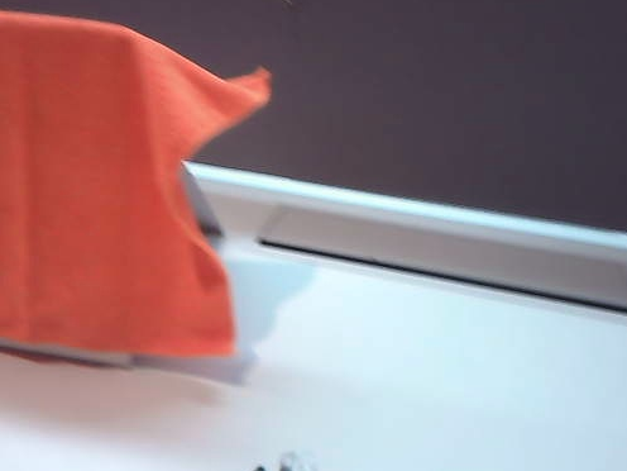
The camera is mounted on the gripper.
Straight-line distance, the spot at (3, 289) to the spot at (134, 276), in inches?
3.8 in.

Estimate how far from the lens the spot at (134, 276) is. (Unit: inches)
15.8 in.

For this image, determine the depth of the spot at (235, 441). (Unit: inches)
14.6 in.

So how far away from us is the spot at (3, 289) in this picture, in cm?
41.5 cm.

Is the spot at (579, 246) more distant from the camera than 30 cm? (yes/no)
Yes.

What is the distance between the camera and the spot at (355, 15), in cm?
58.5 cm.

